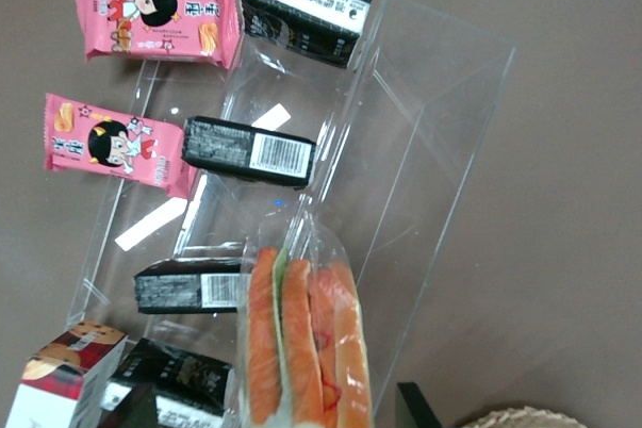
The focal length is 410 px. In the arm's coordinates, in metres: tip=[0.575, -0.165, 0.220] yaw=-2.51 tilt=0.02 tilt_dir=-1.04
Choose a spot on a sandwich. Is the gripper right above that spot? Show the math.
Sandwich: pixel (308, 342)
Where the gripper would land: (280, 387)
Offset right in the picture ≈ 0.012 m
Offset up in the picture ≈ 0.015 m
Picture right, in the arm's axes = (cos(yaw), sin(yaw)) = (cos(-2.51), sin(-2.51)) = (-0.807, -0.590)
Picture up, in the arm's axes = (-sin(yaw), cos(yaw)) = (0.590, -0.807)
Move = offset right * picture right + offset up * picture up = 0.012 * (-0.807, -0.590) + 0.015 * (0.590, -0.807) = (-0.001, -0.019) m
Goal = tip + move = (0.575, -0.165) + (-0.001, -0.019) = (0.574, -0.184) m
Distance to move = sqrt((-0.001)^2 + (-0.019)^2) = 0.019 m
Lined up (within 0.02 m)? 0.019 < 0.02, so yes
